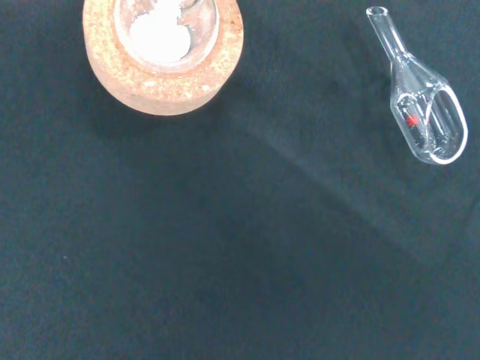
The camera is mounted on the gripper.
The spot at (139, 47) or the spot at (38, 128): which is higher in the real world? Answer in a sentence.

Of the spot at (139, 47) and the spot at (38, 128), the spot at (139, 47) is higher.

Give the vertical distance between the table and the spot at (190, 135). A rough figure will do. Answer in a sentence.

The spot at (190, 135) is 0.00m above the table.

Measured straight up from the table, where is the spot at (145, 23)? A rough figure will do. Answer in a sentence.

The spot at (145, 23) is 0.03m above the table.

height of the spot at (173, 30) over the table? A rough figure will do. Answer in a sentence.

Relative to the table, the height of the spot at (173, 30) is 0.03m.

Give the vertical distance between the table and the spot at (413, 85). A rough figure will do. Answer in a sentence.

Relative to the table, the height of the spot at (413, 85) is 0.02m.

